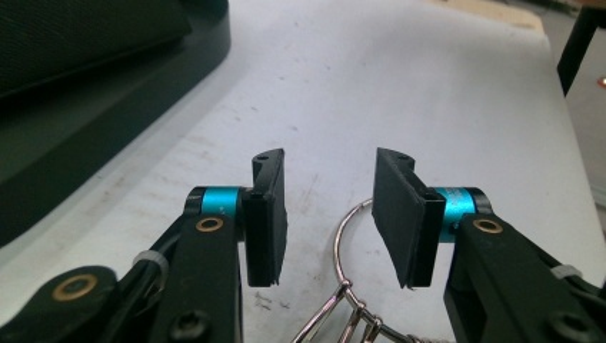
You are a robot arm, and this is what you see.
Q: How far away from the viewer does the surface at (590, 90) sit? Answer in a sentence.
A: The estimated depth of the surface at (590, 90) from the camera is 156.5cm.
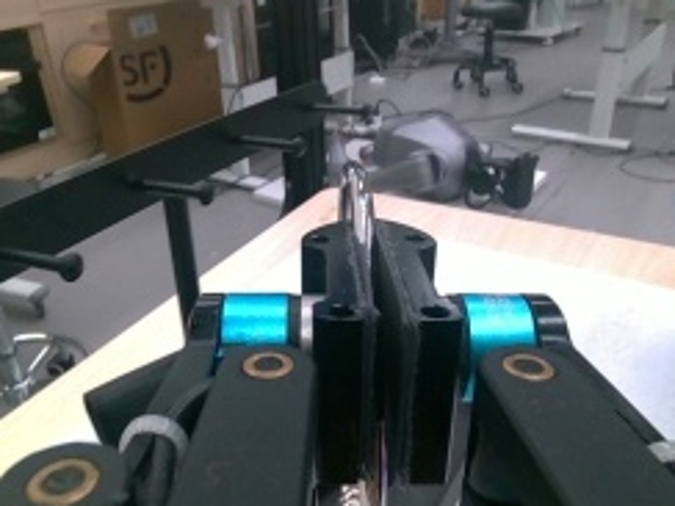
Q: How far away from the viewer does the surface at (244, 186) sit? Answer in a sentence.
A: The estimated depth of the surface at (244, 186) from the camera is 229.9cm.
